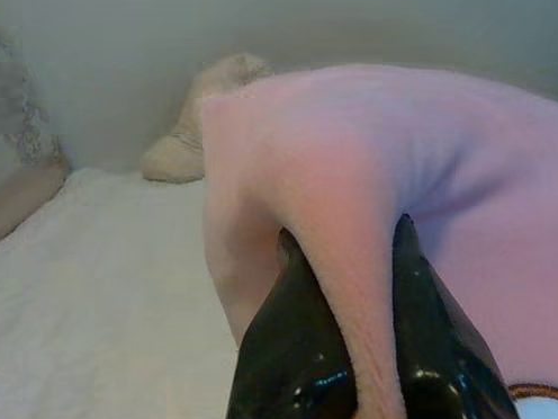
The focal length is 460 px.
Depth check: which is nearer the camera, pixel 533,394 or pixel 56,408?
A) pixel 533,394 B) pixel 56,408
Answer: A)
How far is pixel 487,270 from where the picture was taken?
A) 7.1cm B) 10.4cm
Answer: B)
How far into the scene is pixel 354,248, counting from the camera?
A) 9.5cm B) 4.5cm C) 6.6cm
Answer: C)
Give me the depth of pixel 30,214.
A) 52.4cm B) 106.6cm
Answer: B)
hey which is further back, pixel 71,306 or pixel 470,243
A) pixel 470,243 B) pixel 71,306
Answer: B)
